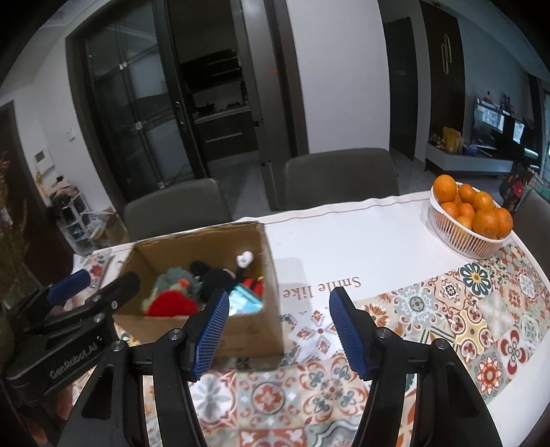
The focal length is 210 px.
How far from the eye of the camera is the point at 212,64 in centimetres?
224.0

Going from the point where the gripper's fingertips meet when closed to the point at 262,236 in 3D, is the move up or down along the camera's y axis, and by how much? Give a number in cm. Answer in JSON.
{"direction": "up", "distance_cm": 3.7}

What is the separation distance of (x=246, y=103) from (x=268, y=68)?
2.04 m

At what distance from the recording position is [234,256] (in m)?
0.33

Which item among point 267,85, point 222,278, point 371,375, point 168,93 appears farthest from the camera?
point 267,85

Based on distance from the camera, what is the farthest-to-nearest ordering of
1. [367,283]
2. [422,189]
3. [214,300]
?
1. [422,189]
2. [367,283]
3. [214,300]

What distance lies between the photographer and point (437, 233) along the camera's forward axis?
1.344 ft

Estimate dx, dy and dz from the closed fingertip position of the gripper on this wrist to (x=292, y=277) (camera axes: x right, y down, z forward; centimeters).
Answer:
(2.5, 4.2, 26.9)

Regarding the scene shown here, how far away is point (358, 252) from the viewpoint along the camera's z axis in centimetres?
41.9

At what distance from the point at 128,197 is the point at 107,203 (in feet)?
0.68

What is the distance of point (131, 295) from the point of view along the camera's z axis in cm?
12.2

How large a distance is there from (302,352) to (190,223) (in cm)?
46.9

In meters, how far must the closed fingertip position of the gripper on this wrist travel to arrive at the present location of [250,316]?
0.08

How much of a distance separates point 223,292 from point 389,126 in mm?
1506

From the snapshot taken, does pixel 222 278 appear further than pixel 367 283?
No

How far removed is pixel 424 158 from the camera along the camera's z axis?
82.38 inches

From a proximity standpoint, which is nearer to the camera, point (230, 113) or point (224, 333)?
point (224, 333)

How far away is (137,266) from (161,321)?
16.0cm

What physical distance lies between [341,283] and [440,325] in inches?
8.12

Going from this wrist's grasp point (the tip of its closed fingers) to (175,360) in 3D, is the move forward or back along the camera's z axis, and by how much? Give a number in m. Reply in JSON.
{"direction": "back", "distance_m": 0.067}

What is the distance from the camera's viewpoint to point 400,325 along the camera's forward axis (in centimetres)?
28.2

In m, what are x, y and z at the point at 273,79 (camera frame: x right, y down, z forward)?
(-0.029, -1.039, 1.123)

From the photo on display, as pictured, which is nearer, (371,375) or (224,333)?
(371,375)

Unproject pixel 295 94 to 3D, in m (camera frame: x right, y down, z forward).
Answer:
(0.096, -0.813, 1.010)

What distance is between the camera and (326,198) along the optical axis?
592mm

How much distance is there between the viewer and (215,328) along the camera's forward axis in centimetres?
9.4

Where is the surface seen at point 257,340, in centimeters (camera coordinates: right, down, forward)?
(-2.5, 12.4, 23.3)
